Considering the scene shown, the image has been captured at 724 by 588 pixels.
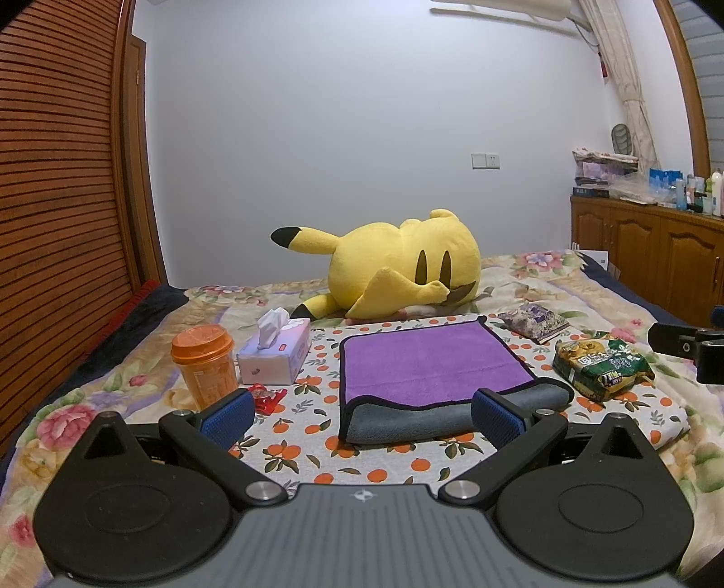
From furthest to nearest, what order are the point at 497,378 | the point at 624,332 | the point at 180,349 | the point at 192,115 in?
the point at 192,115
the point at 624,332
the point at 497,378
the point at 180,349

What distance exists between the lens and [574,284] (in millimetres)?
898

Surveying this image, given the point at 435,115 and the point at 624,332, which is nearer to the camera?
the point at 624,332

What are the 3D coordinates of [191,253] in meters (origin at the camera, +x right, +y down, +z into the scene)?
(-1.046, -0.355, 1.815)

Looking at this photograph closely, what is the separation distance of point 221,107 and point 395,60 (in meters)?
1.014

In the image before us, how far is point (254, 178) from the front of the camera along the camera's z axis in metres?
1.690

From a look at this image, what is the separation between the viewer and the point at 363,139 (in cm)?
164.5

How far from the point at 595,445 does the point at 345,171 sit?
1.825 meters

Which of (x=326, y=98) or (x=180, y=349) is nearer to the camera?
(x=180, y=349)

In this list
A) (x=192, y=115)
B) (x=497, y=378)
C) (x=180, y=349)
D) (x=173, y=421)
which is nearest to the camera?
(x=173, y=421)

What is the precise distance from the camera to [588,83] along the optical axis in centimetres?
145.6

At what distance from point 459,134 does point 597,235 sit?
0.975 m

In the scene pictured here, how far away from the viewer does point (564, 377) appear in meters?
0.440

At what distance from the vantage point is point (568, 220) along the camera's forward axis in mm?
1797

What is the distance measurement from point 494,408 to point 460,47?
6.984ft

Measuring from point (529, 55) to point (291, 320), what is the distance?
2.143 m

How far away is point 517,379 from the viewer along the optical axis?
0.459 m

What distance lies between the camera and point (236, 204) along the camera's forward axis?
1.732 metres

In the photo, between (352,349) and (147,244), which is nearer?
(352,349)

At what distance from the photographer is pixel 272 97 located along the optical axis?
5.029 feet

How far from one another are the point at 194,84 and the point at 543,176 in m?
2.162

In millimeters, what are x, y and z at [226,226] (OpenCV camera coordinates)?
(-792, -497, 1774)

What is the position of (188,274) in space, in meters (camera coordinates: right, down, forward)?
(-1.089, -0.235, 1.860)
